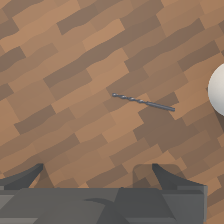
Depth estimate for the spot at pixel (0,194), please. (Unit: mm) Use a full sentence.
From the viewpoint of this photo, the spot at pixel (0,194) is 97 millimeters away.

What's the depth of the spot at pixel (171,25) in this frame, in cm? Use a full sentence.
From the lens, the spot at pixel (171,25) is about 15.5 centimeters away.

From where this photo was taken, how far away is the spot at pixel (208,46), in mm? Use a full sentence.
From where the picture was taken, the spot at pixel (208,46) is about 157 millimeters away.

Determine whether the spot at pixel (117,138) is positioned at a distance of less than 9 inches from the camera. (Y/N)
Y.

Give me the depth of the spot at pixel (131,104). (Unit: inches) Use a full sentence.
The spot at pixel (131,104) sits 6.3 inches from the camera.

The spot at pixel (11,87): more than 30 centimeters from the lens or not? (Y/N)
N.

